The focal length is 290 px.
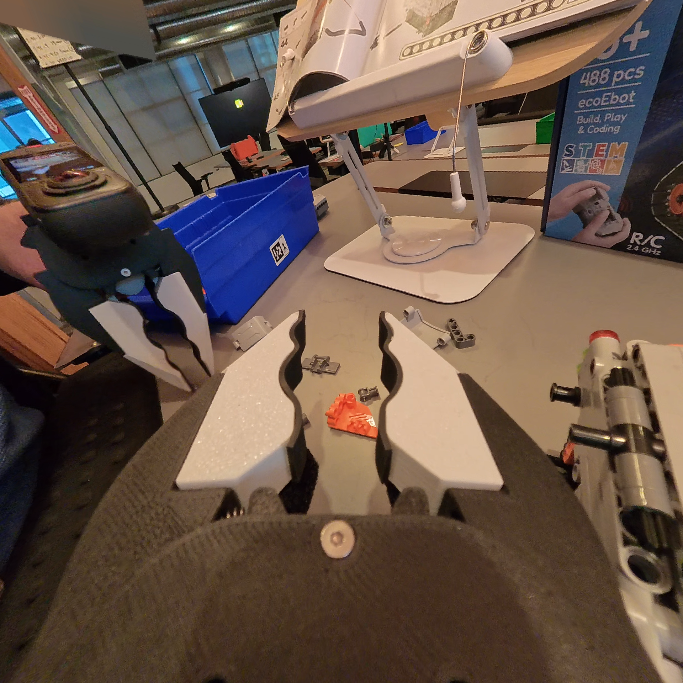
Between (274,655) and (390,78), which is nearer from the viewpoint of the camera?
(274,655)

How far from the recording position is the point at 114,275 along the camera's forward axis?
0.205m

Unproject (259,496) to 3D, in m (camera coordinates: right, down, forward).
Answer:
(-0.017, 0.032, 0.058)

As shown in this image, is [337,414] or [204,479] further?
[337,414]

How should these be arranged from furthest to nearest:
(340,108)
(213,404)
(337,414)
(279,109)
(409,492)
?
(279,109), (340,108), (337,414), (213,404), (409,492)

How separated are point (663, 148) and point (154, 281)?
39.6cm

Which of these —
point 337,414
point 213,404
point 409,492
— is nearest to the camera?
point 409,492

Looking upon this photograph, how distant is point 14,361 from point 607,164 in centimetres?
85.5

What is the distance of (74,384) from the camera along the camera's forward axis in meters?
0.321

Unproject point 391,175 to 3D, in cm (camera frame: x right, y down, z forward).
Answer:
(11.5, -38.5, 66.5)

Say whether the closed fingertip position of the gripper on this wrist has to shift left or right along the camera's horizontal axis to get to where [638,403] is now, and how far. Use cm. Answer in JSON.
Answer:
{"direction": "right", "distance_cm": 7.4}

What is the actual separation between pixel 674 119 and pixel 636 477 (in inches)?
10.90

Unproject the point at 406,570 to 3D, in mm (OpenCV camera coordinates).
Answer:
(10, 37, 46)

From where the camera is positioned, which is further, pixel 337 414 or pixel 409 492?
pixel 337 414

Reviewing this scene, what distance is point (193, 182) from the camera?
4.701 meters

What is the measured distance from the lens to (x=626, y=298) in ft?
0.737

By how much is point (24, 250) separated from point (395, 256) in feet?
1.114

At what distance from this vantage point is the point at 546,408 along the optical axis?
181 millimetres

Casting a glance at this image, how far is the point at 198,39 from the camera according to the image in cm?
495.9

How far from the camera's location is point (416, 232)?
0.386 metres

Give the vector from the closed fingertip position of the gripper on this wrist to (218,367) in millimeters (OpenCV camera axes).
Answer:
(-132, 42, 154)

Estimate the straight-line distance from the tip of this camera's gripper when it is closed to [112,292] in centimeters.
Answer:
18.1

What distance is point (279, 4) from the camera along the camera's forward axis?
4868 millimetres

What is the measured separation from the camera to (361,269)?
37.0 cm

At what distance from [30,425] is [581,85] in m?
0.528

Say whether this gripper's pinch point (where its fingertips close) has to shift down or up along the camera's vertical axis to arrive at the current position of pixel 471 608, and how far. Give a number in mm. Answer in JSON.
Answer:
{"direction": "down", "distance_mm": 54}

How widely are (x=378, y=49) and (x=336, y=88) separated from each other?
0.043 meters
